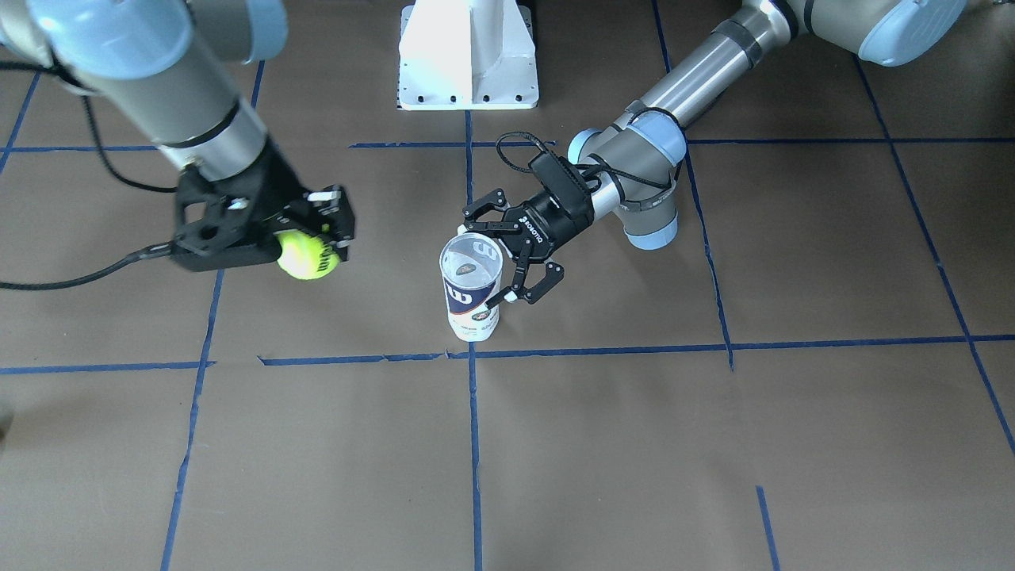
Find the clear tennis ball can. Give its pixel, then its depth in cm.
(472, 263), 75.6 cm
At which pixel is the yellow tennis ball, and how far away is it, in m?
(304, 256), 0.569 m
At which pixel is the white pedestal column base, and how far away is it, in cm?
(477, 55), 99.1 cm
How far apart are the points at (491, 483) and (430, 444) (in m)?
0.10
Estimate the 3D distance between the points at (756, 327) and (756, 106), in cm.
46.7
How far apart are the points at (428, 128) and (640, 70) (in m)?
0.44
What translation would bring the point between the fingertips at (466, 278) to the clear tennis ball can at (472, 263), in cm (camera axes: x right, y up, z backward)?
0.3, 2.2, -6.4
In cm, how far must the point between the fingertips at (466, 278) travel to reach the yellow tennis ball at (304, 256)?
20.2
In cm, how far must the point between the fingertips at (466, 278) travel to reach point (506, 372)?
19.6
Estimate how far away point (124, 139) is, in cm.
96.6
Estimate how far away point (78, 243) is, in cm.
88.2
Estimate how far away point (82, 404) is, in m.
0.78
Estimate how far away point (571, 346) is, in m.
0.85
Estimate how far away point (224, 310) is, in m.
0.85
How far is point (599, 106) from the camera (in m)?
1.05
